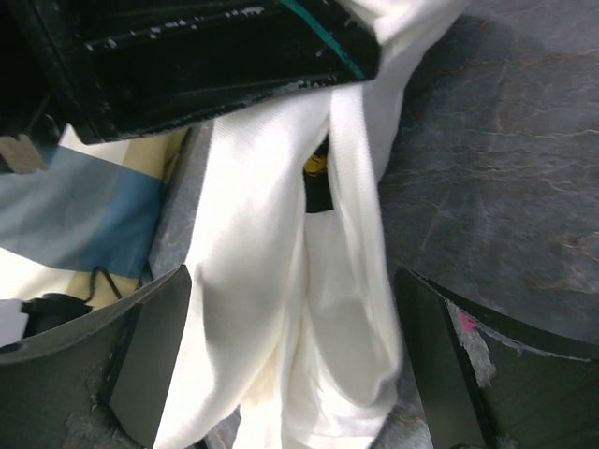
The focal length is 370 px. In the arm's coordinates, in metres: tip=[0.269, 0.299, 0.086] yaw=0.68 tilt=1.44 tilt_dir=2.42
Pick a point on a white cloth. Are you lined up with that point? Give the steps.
White cloth: pixel (292, 332)
Where the gripper would land if lowered vertically: (293, 276)
Offset right in the image ~ -0.009 m
Offset up in the image ~ -0.020 m
Image right, in the arm's axes = (cos(yaw), sin(yaw)) = (cos(0.68), sin(0.68)) = (0.778, 0.629)
Image up, in the arm's axes = (-sin(yaw), cos(yaw)) = (-0.629, 0.778)
Move = offset right * image right + offset up * image up = -0.009 * (0.778, 0.629) + (-0.020) * (-0.629, 0.778) = (0.006, -0.021) m
Target = tip + move = (0.269, 0.299) + (0.006, -0.021) = (0.275, 0.278) m
Length of the move = sqrt(0.006**2 + (-0.021)**2) = 0.022 m
Lined up (within 0.02 m)? 0.022 >= 0.02, so no
